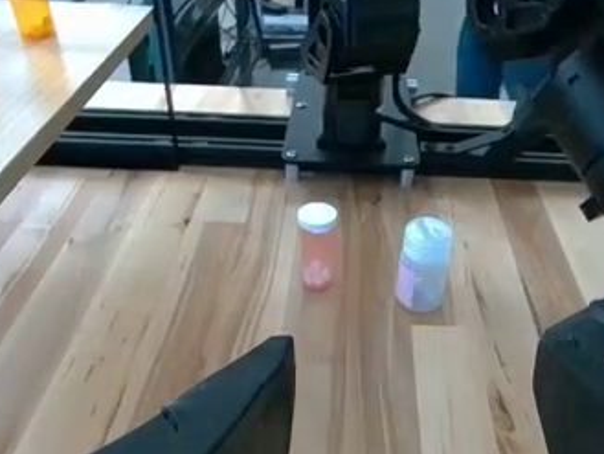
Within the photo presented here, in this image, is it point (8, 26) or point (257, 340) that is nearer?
point (257, 340)

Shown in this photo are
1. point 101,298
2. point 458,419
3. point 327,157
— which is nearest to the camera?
point 458,419

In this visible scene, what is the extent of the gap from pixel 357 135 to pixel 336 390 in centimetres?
26.8

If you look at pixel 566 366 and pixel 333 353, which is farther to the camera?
pixel 333 353

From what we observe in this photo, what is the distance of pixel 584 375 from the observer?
83 millimetres

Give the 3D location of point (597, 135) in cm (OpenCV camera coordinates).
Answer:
(12.8, -4.0, 24.6)

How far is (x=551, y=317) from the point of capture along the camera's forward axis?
1.320 feet

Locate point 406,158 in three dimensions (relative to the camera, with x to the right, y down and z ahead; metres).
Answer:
(0.096, -0.061, 0.539)

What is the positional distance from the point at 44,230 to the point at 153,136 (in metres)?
0.141

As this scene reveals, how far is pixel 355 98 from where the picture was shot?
534mm

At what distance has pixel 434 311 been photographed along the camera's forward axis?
412 mm

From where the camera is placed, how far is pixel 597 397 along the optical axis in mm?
78

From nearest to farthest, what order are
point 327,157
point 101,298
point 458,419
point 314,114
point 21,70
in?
1. point 458,419
2. point 21,70
3. point 101,298
4. point 327,157
5. point 314,114

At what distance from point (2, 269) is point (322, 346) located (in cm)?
24.5

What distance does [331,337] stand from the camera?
394 mm

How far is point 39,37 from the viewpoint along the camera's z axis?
1.390 feet

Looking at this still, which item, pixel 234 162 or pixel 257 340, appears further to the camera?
pixel 234 162

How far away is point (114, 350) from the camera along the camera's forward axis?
38.9 centimetres

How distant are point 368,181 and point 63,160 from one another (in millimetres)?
282

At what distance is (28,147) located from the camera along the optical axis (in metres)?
0.310

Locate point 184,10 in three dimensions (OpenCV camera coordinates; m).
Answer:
(-0.329, -0.619, 1.797)

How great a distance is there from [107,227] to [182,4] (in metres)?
1.419

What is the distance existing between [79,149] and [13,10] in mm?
177
